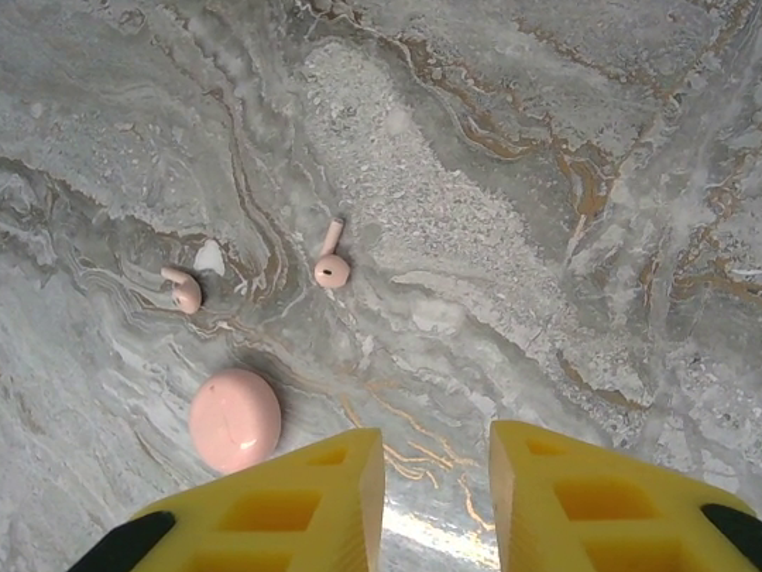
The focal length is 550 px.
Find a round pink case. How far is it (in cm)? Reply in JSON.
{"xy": [233, 420], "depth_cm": 25.8}
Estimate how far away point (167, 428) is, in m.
0.299
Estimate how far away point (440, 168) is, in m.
0.252
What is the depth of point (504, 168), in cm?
24.1
